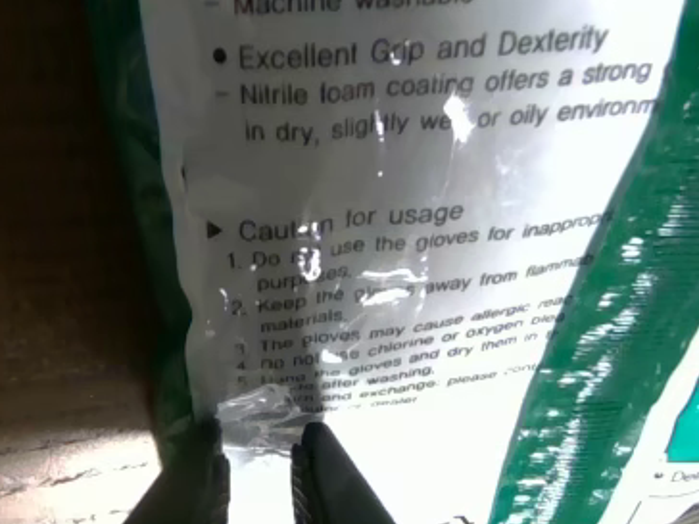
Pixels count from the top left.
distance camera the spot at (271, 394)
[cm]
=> 9.6 centimetres
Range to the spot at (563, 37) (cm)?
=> 8.5 centimetres
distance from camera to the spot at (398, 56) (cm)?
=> 7.8 centimetres
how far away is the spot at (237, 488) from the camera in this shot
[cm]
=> 10.0 centimetres
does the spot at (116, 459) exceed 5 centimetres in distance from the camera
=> Yes
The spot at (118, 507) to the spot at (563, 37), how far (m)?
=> 0.097 metres
